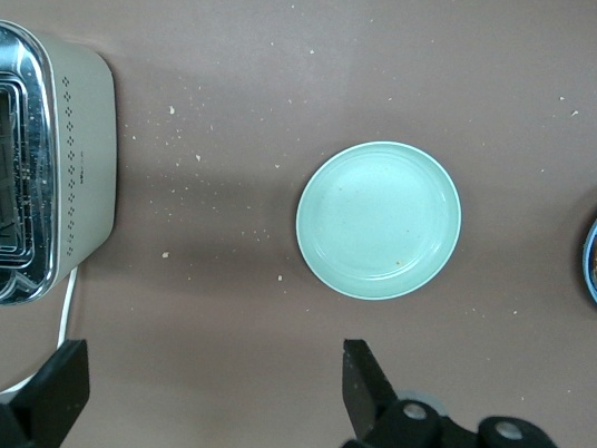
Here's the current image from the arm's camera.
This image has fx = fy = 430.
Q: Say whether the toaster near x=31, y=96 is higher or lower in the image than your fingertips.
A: Higher.
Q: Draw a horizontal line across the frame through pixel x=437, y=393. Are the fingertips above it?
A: Yes.
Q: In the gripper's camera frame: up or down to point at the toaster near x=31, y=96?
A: up
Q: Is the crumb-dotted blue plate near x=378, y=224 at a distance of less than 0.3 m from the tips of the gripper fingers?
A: No.
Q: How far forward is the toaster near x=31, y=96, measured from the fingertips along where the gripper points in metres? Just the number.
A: 0.194
